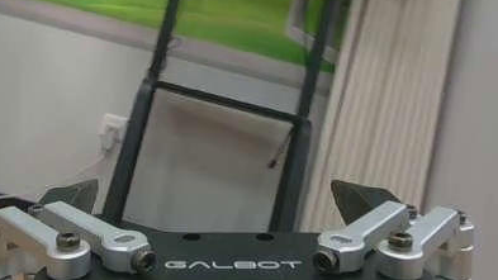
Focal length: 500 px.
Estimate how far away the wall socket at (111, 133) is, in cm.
180.6
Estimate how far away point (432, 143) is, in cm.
168.6
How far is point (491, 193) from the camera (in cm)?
136.4
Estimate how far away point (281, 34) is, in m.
1.813
